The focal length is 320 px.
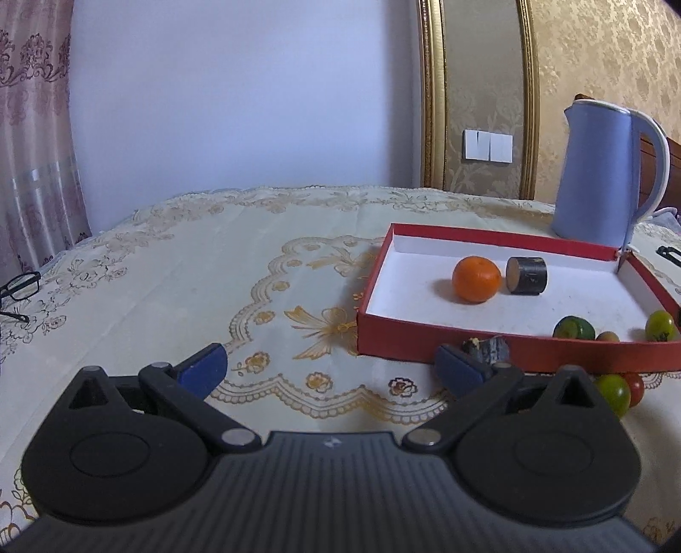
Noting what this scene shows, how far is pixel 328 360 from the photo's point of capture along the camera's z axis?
0.209 metres

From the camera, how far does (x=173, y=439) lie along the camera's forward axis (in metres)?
0.056

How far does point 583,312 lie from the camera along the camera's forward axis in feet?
0.761

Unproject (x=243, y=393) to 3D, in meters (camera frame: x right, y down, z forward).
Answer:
(-0.056, 0.077, 0.182)

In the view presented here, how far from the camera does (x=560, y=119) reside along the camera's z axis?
0.804 m

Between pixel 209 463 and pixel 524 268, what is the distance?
285mm

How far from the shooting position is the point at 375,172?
0.953 metres

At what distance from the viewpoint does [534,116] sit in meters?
0.771

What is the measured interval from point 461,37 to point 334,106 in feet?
1.499

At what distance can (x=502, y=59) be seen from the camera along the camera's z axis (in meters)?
0.710

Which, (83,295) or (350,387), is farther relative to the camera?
(83,295)

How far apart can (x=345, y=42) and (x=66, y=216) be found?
1166mm

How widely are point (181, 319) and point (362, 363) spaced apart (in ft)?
0.530

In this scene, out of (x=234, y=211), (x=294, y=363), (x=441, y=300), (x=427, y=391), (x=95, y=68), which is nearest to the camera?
(x=427, y=391)

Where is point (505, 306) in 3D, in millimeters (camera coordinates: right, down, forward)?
(153, 33, 251)

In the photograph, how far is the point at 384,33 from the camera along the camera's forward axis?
0.761m

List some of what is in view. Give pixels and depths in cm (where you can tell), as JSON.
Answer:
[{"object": "red tray", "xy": [502, 240], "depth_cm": 32.5}, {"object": "blue kettle", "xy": [605, 170]}, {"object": "green tomato", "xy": [613, 394]}, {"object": "red tomato", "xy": [634, 387]}]
